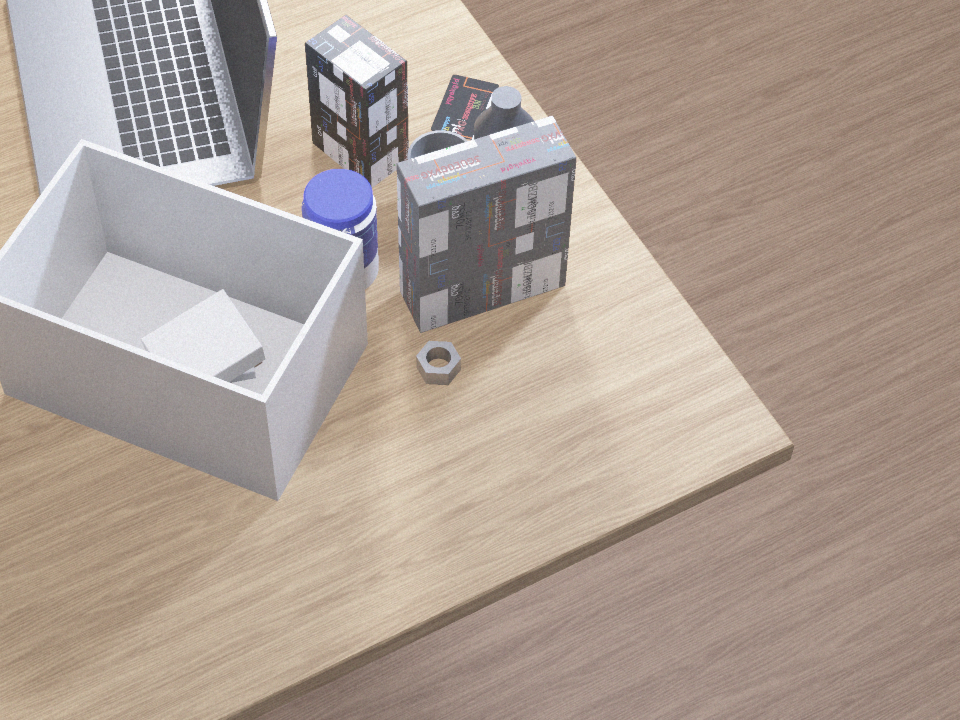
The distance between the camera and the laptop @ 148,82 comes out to 2.2 m.
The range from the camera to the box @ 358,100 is 2.0 m.
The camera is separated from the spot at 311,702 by 2.8 m.
